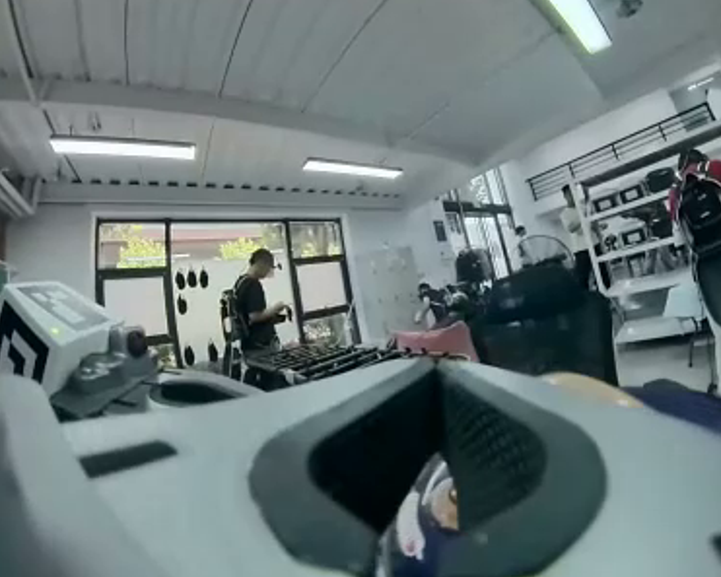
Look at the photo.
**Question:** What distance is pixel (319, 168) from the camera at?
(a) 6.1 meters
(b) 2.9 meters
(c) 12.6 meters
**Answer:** (b)

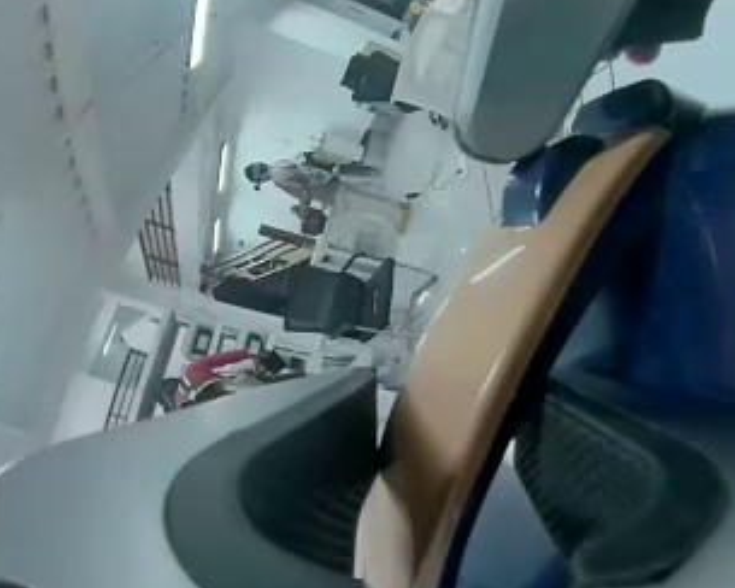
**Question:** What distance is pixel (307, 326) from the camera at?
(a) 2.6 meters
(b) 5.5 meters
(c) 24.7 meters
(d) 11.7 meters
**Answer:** (a)

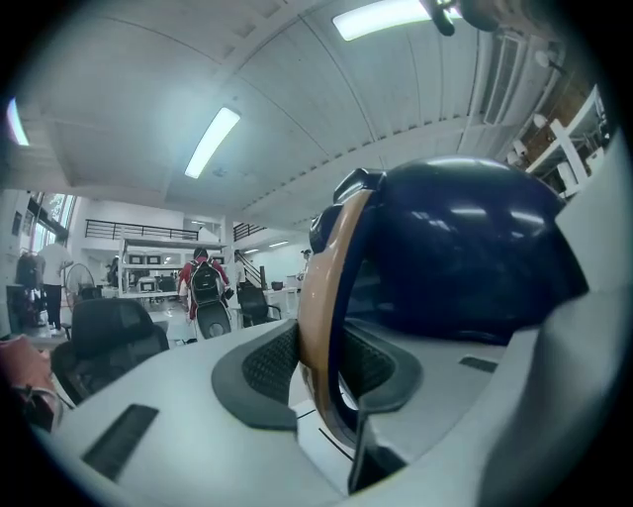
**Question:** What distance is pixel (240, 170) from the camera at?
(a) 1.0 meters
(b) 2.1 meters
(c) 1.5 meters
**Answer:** (b)

